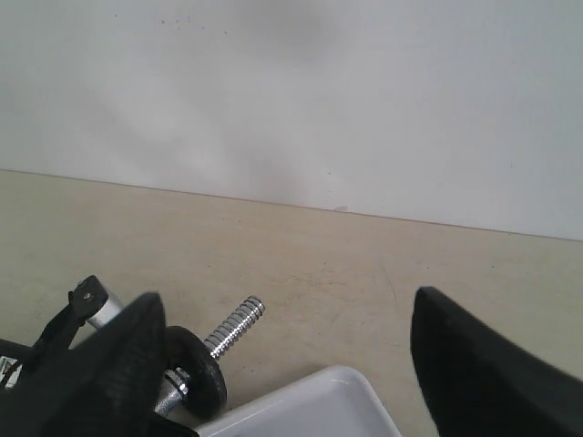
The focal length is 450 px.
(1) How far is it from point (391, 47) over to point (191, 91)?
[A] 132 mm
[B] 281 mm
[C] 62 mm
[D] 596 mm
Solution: B
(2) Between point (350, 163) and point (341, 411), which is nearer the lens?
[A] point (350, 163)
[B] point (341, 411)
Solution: B
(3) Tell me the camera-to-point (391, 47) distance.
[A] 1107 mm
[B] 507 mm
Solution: B
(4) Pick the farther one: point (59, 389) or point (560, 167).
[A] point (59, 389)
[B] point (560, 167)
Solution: B
